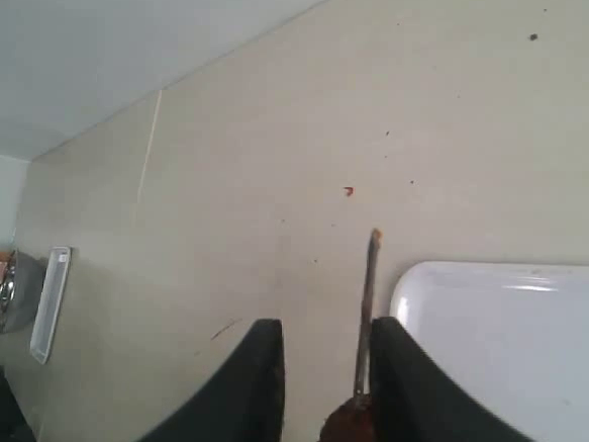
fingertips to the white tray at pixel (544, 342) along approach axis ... 12.5cm
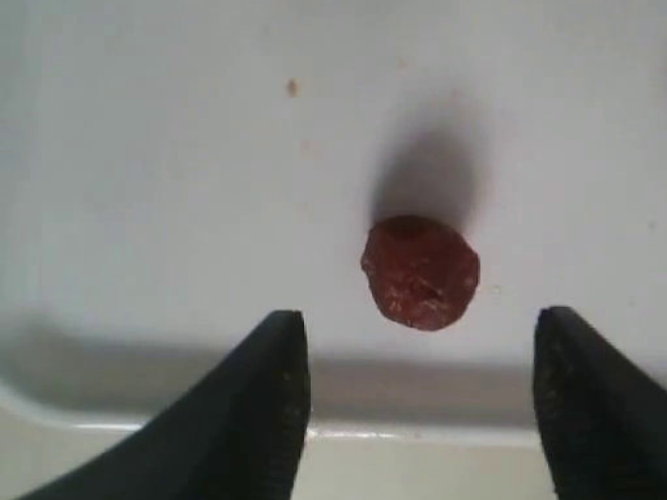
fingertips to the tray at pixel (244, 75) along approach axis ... 4.8cm
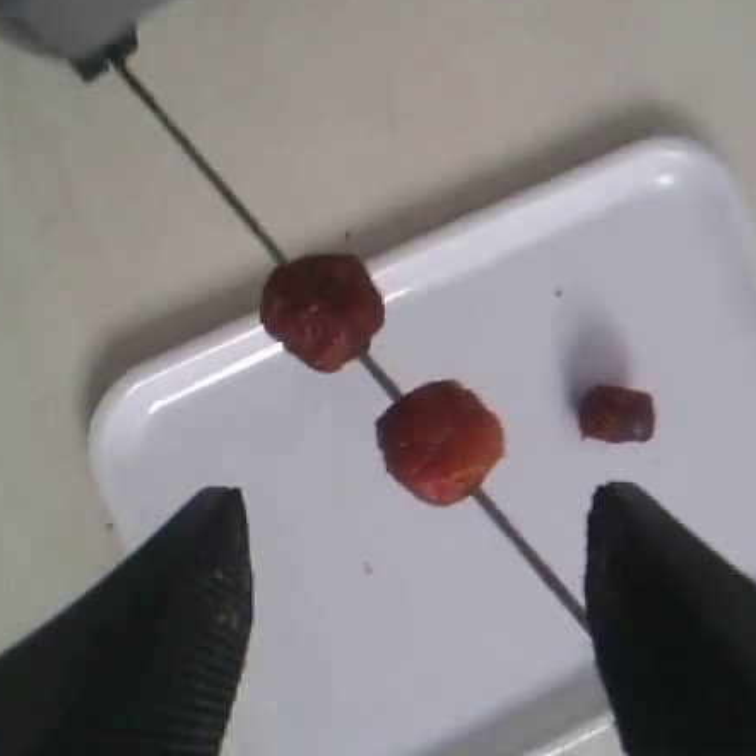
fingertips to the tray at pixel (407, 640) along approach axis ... 15.8cm
